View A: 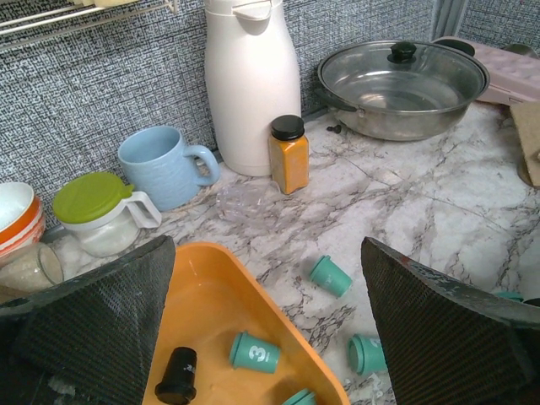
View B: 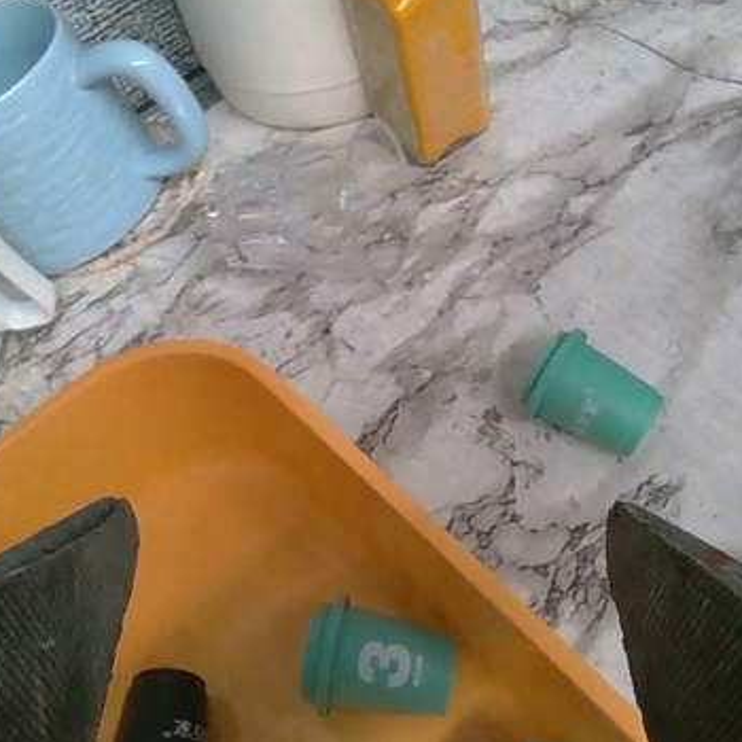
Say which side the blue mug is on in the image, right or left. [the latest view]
left
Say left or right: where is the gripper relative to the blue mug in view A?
right
